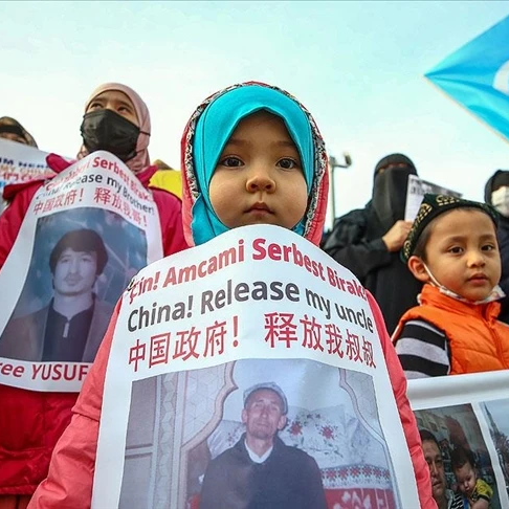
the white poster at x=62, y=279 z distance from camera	39.3 in
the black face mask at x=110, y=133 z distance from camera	52.1 in
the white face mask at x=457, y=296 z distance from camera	47.7 in
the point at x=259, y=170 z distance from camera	30.1 in
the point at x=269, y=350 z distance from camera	24.5 in
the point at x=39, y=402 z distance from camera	36.5 in
